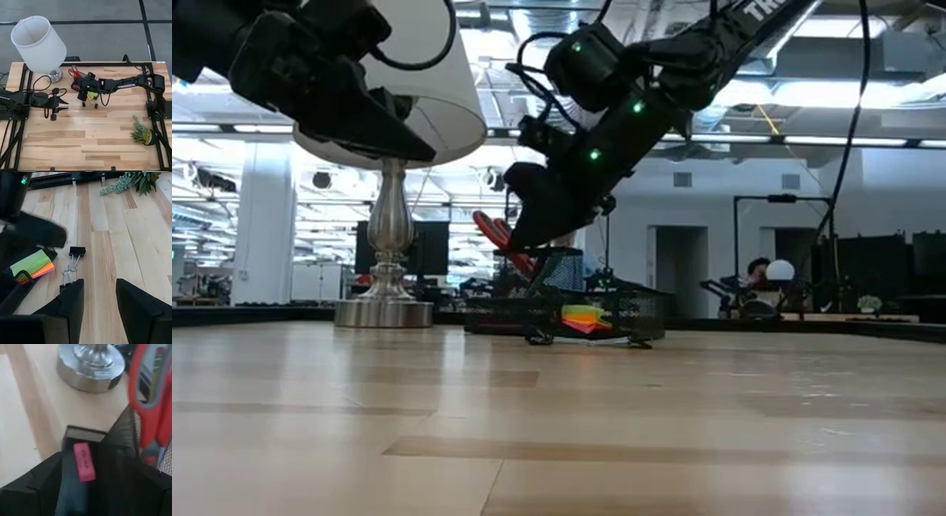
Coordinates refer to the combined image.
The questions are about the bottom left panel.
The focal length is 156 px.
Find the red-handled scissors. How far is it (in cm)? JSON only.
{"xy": [163, 396], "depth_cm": 13.4}
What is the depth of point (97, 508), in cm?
17.5
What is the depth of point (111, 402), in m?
0.285
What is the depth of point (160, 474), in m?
0.073
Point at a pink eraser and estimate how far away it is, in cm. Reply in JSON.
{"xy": [83, 462], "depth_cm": 19.6}
